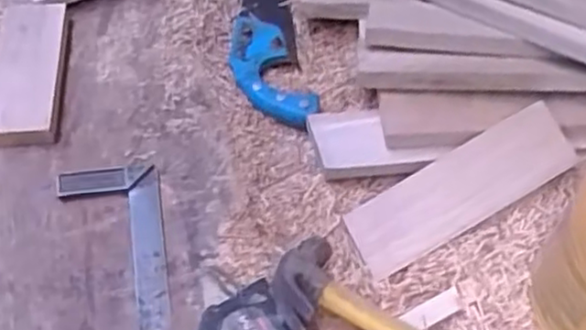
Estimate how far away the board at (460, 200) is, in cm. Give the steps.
Edge pixels: (358, 251), (561, 129)
Actual size: about 23.0 cm
Apparent size = sqrt((561 - 358)^2 + (251 - 129)^2) = 237 px
Focal length: about 680 px
Depth = focal length * actual size / apparent size = 680 * 23.0 / 237 = 66.0 cm
